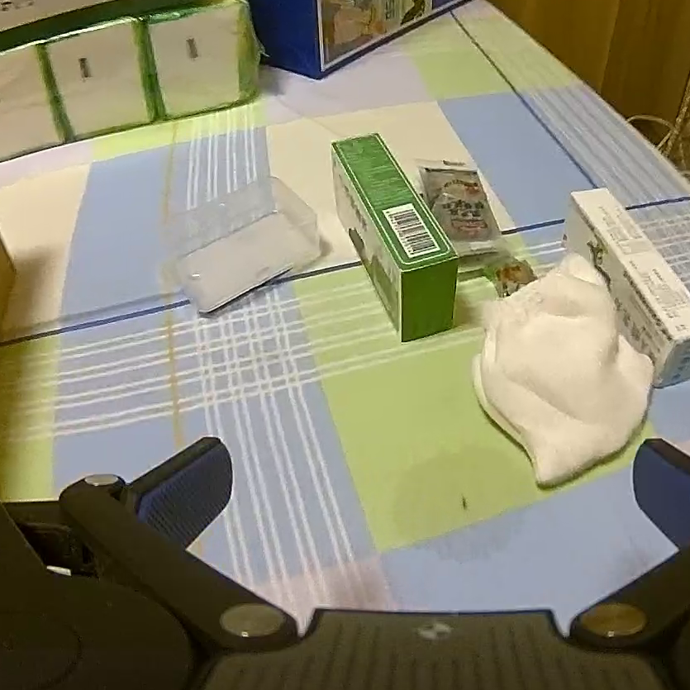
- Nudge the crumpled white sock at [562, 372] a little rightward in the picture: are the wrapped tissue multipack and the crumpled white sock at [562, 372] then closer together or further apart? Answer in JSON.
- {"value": "further apart"}
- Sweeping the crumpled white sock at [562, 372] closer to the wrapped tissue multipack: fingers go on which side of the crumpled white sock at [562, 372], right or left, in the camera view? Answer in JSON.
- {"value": "right"}
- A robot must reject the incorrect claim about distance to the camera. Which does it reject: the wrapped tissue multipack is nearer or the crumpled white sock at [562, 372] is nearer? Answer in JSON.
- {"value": "the wrapped tissue multipack is nearer"}
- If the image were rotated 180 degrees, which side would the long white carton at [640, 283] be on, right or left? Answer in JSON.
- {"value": "left"}
